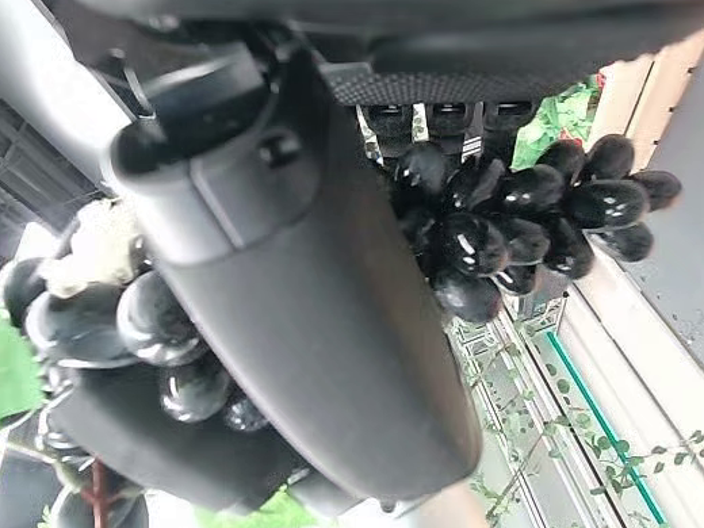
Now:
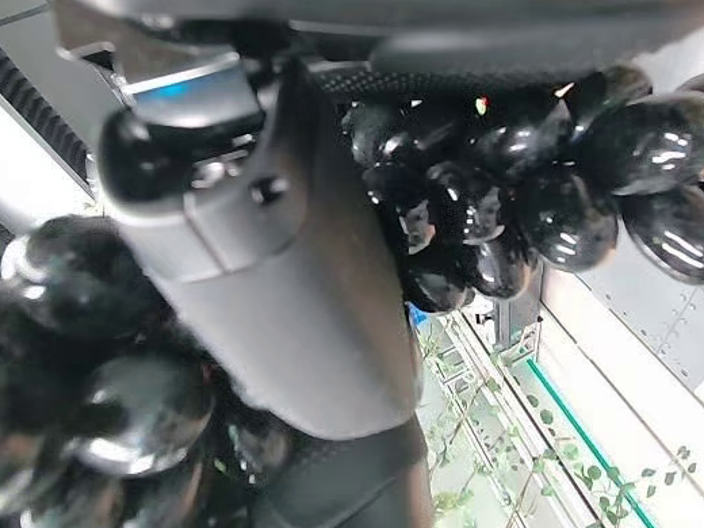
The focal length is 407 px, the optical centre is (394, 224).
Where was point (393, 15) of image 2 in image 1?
on the gripper
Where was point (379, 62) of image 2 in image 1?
on the gripper
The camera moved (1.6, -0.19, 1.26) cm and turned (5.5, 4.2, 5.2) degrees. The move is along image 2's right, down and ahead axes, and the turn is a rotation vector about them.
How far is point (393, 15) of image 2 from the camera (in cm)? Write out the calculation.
Match in image 1: it moves with the camera, so can't triangulate
Depth ≈ 5.1 cm
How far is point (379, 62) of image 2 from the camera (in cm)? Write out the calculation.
Match in image 1: it moves with the camera, so can't triangulate
Depth ≈ 6.4 cm
